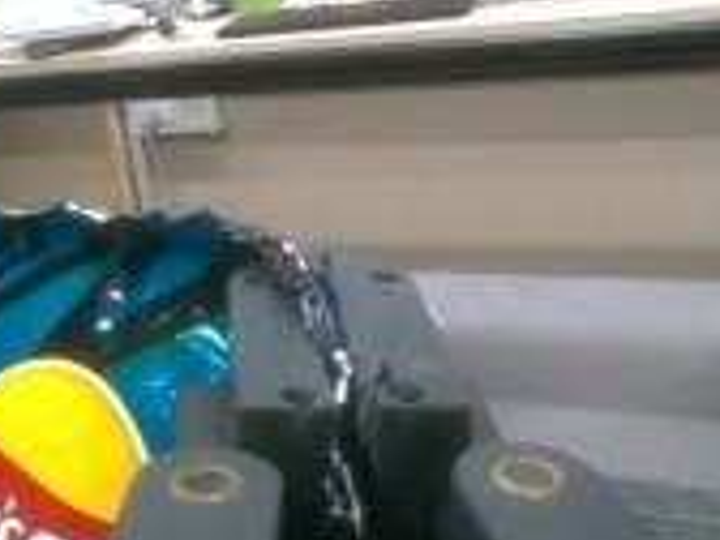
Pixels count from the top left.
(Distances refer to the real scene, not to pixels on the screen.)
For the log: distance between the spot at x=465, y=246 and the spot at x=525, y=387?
0.4 m.
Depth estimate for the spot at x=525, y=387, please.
1.9 m.
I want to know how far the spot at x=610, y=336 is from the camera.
2.0 m.
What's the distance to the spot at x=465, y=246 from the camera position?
1.6 m.
